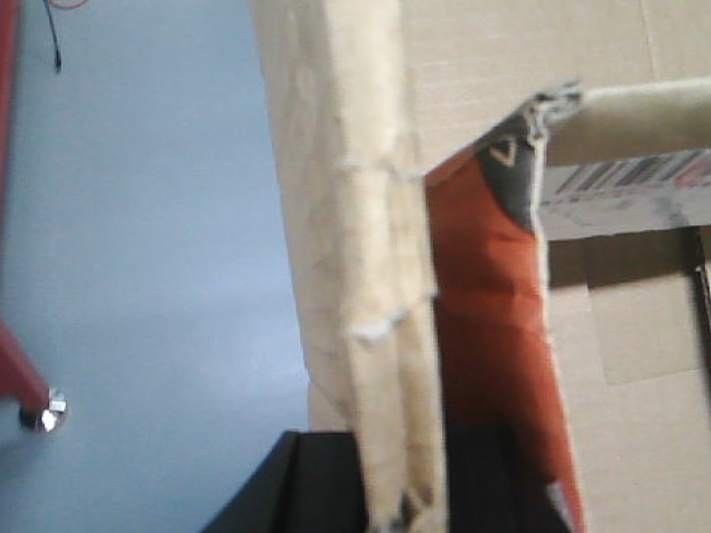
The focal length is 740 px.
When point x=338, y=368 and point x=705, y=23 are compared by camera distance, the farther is point x=705, y=23.
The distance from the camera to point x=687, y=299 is thirty centimetres.
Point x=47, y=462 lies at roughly one hundred seven centimetres from the camera.
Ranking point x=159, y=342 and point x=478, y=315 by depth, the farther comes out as point x=159, y=342.
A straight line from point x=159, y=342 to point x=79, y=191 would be twenty-five centimetres long.
